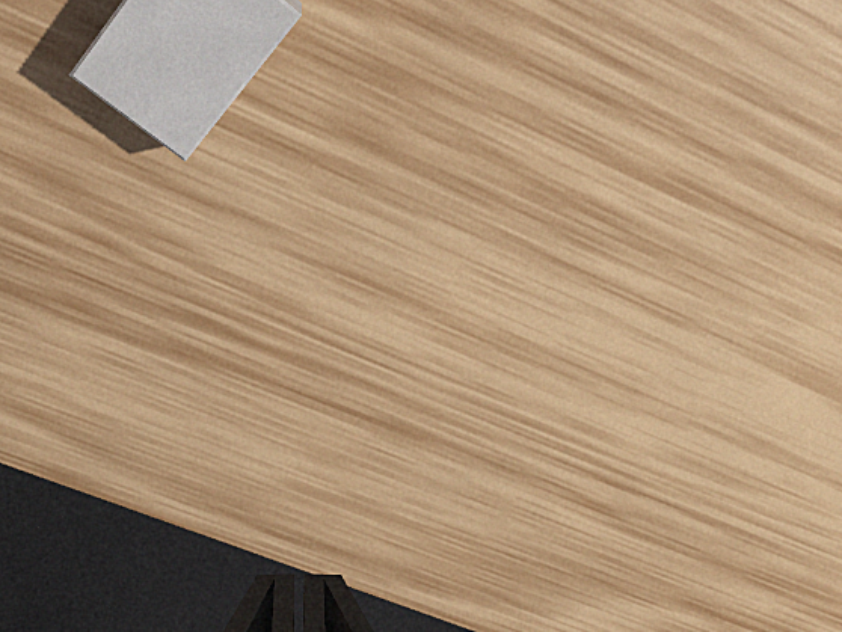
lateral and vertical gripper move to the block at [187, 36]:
4 cm to the left, 0 cm up.
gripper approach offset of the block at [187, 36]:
27 cm.
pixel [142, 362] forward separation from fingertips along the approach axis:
30 cm.
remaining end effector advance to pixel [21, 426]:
30 cm.
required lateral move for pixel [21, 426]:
Left.
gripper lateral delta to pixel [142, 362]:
7 cm to the left.
